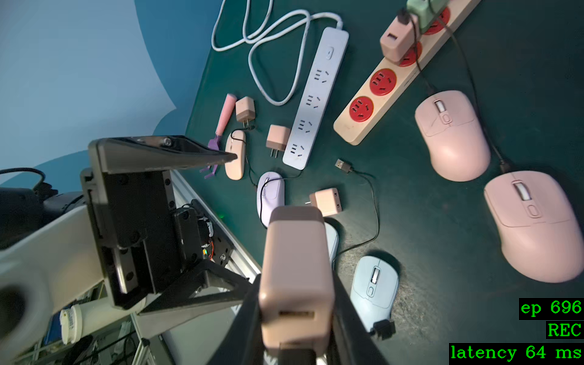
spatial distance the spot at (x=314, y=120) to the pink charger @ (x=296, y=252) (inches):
11.9
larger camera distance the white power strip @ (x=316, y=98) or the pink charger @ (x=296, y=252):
white power strip
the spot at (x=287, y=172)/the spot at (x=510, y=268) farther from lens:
spot at (x=287, y=172)
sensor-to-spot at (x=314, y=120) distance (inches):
14.1
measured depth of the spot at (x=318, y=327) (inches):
2.9
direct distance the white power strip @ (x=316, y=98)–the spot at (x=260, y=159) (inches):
7.2
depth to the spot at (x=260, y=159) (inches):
18.3
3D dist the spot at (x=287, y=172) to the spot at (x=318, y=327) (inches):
13.8
